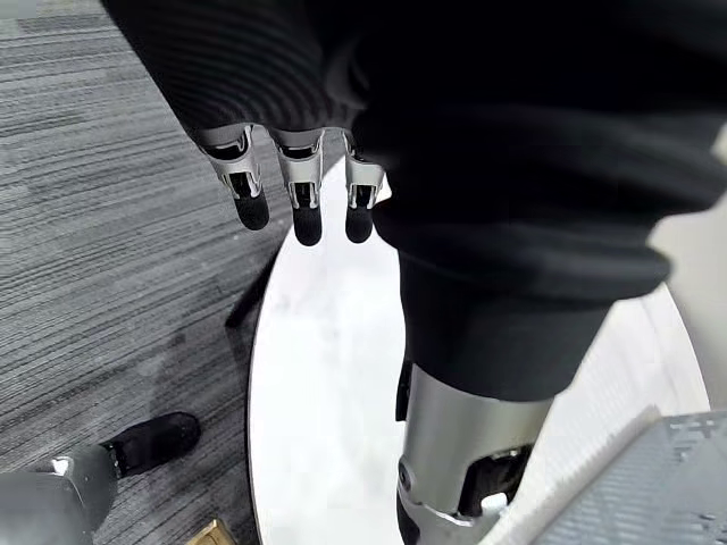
Looking through the camera, the tabletop at (x=325, y=376) is about 28 cm away.
distance from point (x=628, y=385) to the tabletop at (x=325, y=376) is roughly 44 cm
Of point (x=312, y=235) and point (x=451, y=509), the camera is closer to point (x=451, y=509).
Behind point (x=458, y=424), at a greater camera distance, sits point (x=673, y=288), by 56 cm.
